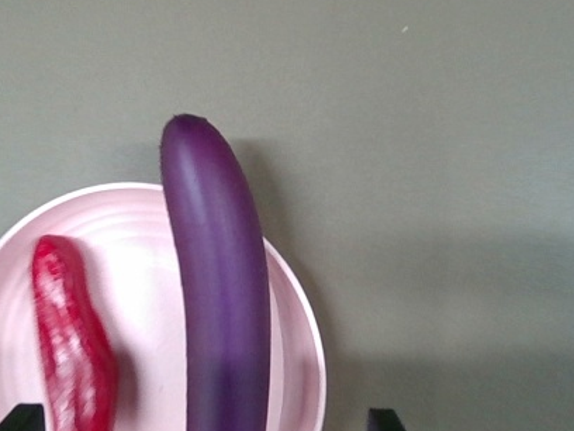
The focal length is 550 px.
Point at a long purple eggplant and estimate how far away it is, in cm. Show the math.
Position in the image: (215, 226)
Edge pixels: (186, 340), (269, 336)
Size in the image = √((269 - 186)² + (340 - 336)²) = 83 px
Actual size ≈ 3.5 cm
Distance from the camera = focal length × actual size / size in the image = 550 × 3.5 / 83 = 23.2 cm
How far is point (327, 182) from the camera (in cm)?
28.6
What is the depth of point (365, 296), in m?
0.283
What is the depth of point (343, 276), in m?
0.284
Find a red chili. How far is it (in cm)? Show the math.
Position in the image: (75, 350)
Edge pixels: (44, 369), (116, 363)
Size in the image = √((116 - 44)² + (369 - 363)²) = 72 px
Actual size ≈ 3.4 cm
Distance from the camera = focal length × actual size / size in the image = 550 × 3.4 / 72 = 26.0 cm
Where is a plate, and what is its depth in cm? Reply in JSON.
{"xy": [118, 223], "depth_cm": 28.8}
